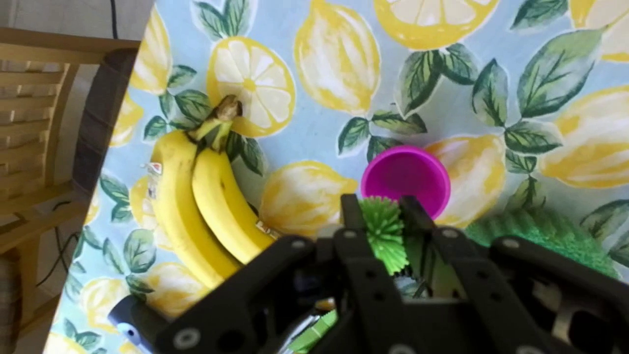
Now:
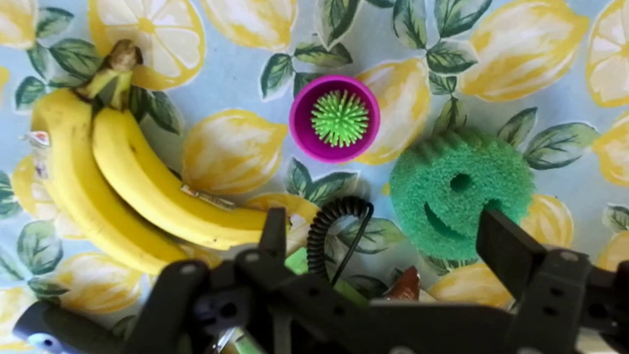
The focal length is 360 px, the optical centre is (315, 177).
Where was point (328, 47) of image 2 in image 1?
[404, 116]
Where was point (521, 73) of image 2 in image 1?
[615, 162]
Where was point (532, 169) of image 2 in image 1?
[622, 266]
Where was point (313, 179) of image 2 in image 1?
hidden
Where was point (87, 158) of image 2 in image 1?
[187, 187]
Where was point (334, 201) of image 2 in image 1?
hidden
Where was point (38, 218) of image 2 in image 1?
[142, 226]
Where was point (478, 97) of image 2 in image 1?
[560, 181]
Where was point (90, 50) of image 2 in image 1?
[204, 100]
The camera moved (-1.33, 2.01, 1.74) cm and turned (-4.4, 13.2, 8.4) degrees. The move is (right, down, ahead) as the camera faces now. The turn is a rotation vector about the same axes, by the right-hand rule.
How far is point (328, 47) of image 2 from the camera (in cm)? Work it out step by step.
Same point in image 1: (404, 116)
Lens distortion: small
With the camera's turn undone = (404, 116) rotated by (4.4, -13.2, -8.4) degrees = (309, 83)
Disparity in y = 83 - 47 = 36 px
Pixels from centre = 83 - 177 = -94 px
Depth = (focal length × move down - pixels from centre × move ahead) / disparity = (360 × 2.01 - (-94) × 1.74) / 36 = (723.6 - (-163.56)) / 36 = 887.16 / 36 = 24.6 cm
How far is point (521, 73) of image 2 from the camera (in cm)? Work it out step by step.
Same point in image 1: (615, 162)
Lens distortion: small
With the camera's turn undone = (615, 162) rotated by (4.4, -13.2, -8.4) degrees = (491, 106)
Disparity in y = 106 - 73 = 33 px
Pixels from centre = 106 - 177 = -71 px
Depth = (focal length × move down - pixels from centre × move ahead) / disparity = (360 × 2.01 - (-71) × 1.74) / 33 = (723.6 - (-123.54)) / 33 = 847.14 / 33 = 25.7 cm
